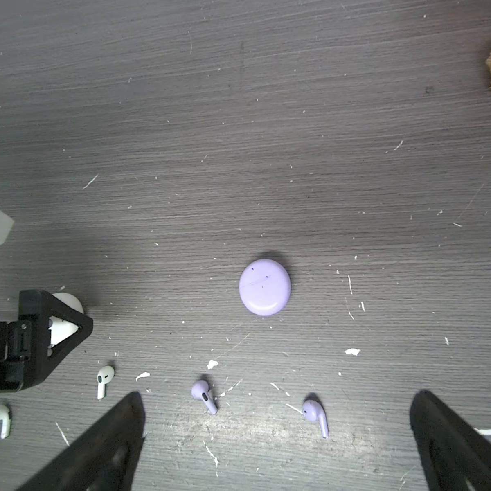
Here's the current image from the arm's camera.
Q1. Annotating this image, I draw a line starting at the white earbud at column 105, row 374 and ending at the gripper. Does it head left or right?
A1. right

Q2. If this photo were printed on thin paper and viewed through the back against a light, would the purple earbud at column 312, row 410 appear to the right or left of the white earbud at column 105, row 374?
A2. left

